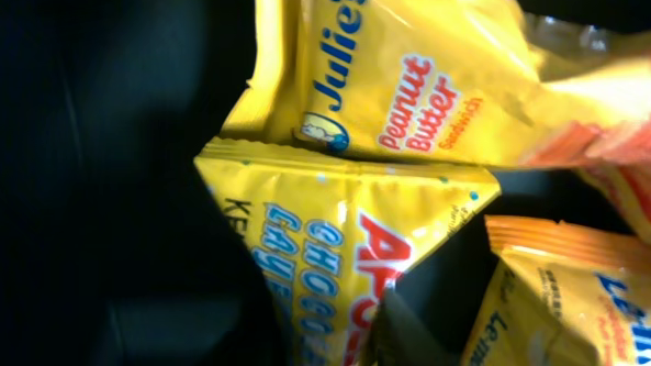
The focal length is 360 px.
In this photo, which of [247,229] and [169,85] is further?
[169,85]

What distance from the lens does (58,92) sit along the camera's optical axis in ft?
0.30

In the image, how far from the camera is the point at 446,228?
0.07 m

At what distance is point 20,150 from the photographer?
0.288ft

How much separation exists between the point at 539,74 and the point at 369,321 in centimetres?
5.3

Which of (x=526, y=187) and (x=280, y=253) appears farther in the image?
(x=526, y=187)

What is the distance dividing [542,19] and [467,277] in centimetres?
7.6

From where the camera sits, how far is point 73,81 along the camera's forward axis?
9.3 centimetres

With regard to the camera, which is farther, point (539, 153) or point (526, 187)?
point (526, 187)

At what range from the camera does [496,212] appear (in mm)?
104

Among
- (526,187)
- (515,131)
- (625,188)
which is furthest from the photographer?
(526,187)

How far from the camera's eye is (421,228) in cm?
6.4

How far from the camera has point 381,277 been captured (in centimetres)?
6.7

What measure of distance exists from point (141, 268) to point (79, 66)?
6.1 centimetres

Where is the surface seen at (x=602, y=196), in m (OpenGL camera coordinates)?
(0.080, -0.004, -0.102)

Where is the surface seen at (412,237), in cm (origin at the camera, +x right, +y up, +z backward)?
(1.6, -1.0, -6.5)

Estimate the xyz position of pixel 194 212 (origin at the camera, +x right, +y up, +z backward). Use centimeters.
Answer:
(-3.8, -0.9, -10.5)

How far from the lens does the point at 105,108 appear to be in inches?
3.73

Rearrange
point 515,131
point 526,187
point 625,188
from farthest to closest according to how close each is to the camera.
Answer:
point 526,187 → point 625,188 → point 515,131

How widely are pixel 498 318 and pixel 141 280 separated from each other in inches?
4.33

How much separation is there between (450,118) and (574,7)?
0.06m

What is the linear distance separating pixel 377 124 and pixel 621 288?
0.07 meters

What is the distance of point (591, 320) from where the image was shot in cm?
8.0
